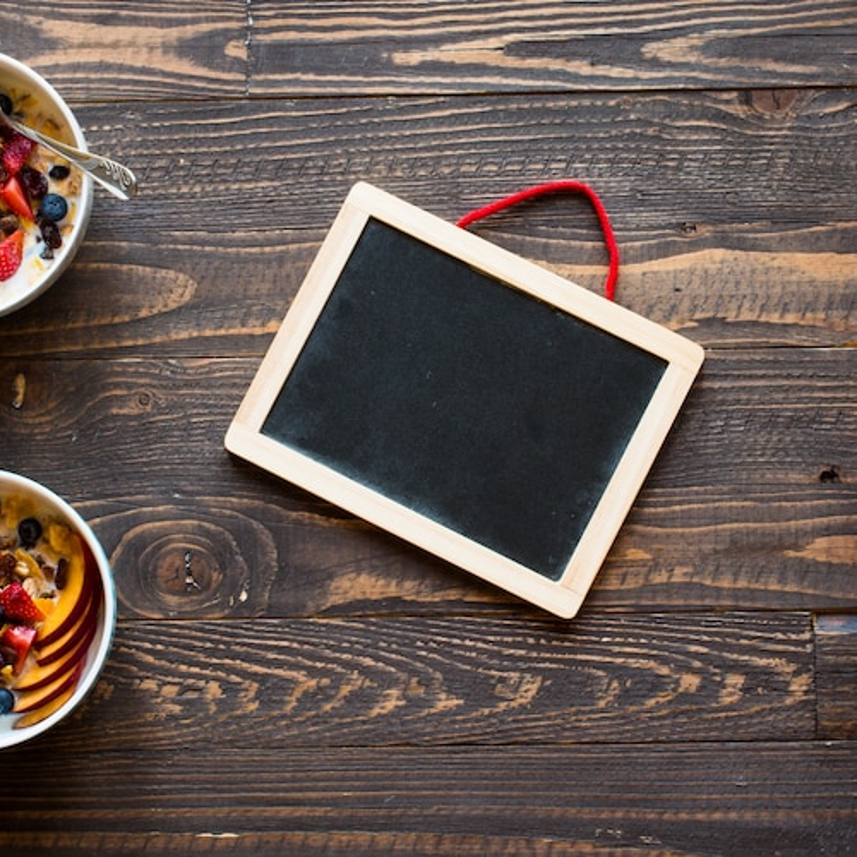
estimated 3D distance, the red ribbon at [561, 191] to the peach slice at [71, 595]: 0.329 m
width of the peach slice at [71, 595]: 0.016 m
